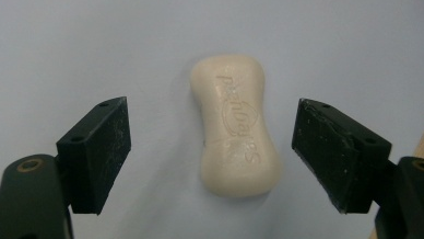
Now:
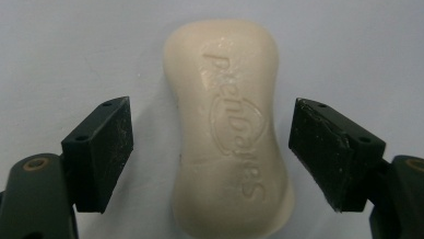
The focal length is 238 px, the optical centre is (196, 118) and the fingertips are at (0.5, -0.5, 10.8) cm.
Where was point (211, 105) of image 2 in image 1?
[223, 106]
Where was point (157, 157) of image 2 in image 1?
[187, 147]
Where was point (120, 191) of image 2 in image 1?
[163, 170]
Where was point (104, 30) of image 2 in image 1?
[148, 64]
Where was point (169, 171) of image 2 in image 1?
[196, 156]
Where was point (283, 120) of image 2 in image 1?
[277, 119]
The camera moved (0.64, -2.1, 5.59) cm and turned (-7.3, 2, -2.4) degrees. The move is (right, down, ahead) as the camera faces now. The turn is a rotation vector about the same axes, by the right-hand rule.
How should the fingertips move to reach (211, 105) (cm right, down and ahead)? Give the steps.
Same point in image 1: (223, 106)
Lens distortion: small
Without the rotation = (223, 106) rotated by (7.3, -2, 2.4) degrees = (216, 76)
Disparity in y = 76 − 105 = -29 px
Pixels from centre = 76 − 118 = -42 px
Depth = (focal length × move down − pixels from centre × move ahead) / disparity = (238 × (-2.1) − (-42) × 5.59) / (-29) = (-499.8 − (-234.78)) / (-29) = -265.02 / (-29) = 9.1 cm
Right of the camera = (x − centre x) × depth / focal length = (211 − 196) × 9.1 / 238 = 0.6 cm
Down from the camera = (y − centre y) × depth / focal length = (105 − 118) × 9.1 / 238 = -0.5 cm
From the fingertips = (right, down, depth) − fingertips = (0.6, -0.5, 9.1) − (0.5, -0.5, 10.8) = (0.1, 0.0, -1.7) cm
Would the fingertips close on that exact spot? yes
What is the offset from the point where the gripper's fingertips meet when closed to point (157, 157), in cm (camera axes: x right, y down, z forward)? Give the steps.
Same point in image 1: (187, 147)
Lens distortion: small
Without the rotation = (187, 147) rotated by (7.3, -2, 2.4) degrees = (178, 116)
Disparity in y = 116 − 157 = -41 px
Pixels from centre = 116 − 118 = -2 px
Depth = (focal length × move down − pixels from centre × move ahead) / disparity = (238 × (-2.1) − (-2) × 5.59) / (-41) = (-499.8 − (-11.18)) / (-41) = -488.62 / (-41) = 11.9 cm
Right of the camera = (x − centre x) × depth / focal length = (157 − 196) × 11.9 / 238 = -2.0 cm
Down from the camera = (y − centre y) × depth / focal length = (157 − 118) × 11.9 / 238 = 2.0 cm
From the fingertips = (right, down, depth) − fingertips = (-2.0, 2.0, 11.9) − (0.5, -0.5, 10.8) = (-2.5, 2.5, 1.1) cm
Would the fingertips close on that exact spot? no
